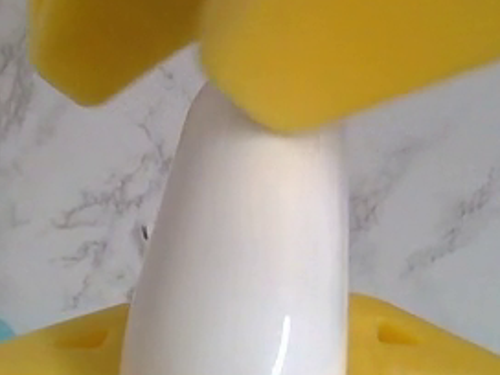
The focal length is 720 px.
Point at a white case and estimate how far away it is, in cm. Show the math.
Pixel: (241, 271)
Opposite edges: (132, 301), (345, 361)
Span in pixels = √((345 − 132)² + (361 − 301)²) = 221 px
True span ≈ 2.0 cm
Distance from the camera = focal length × true span / span in pixels = 720 × 2.0 / 221 = 6.5 cm
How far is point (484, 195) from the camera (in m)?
0.469
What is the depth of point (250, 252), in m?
0.065
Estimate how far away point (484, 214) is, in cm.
46.0
